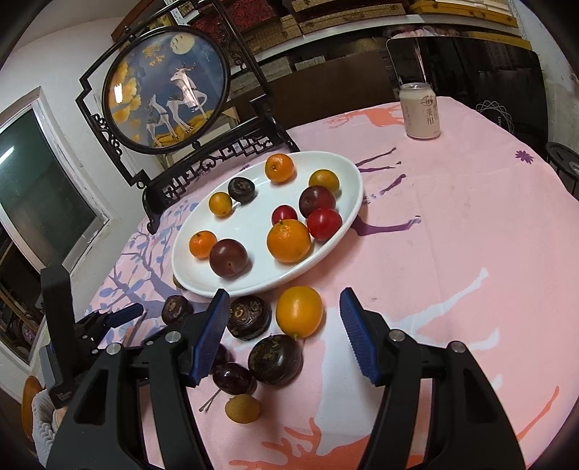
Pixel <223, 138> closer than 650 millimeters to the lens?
Yes
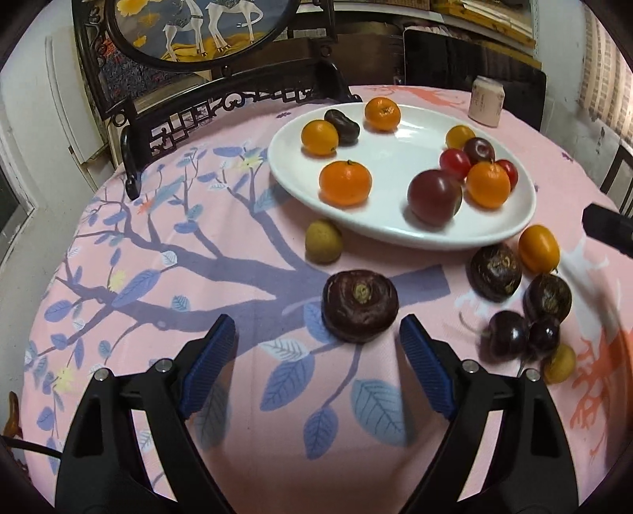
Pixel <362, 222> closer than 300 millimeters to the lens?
Yes
